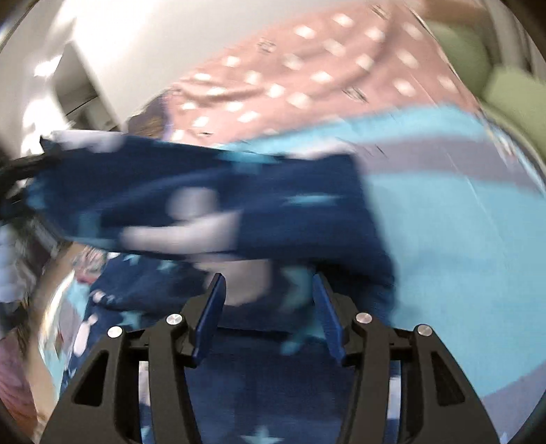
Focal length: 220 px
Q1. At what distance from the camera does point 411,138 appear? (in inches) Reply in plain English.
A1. About 12.2 inches from the camera.

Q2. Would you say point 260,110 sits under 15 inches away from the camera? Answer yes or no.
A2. no

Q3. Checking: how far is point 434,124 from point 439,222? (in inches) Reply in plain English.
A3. Just about 14.1 inches.

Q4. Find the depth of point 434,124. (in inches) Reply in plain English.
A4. Its depth is about 13.9 inches.

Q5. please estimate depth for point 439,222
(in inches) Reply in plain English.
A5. I'd estimate 6.6 inches.

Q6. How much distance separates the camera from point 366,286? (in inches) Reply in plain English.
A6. Looks like 5.7 inches.

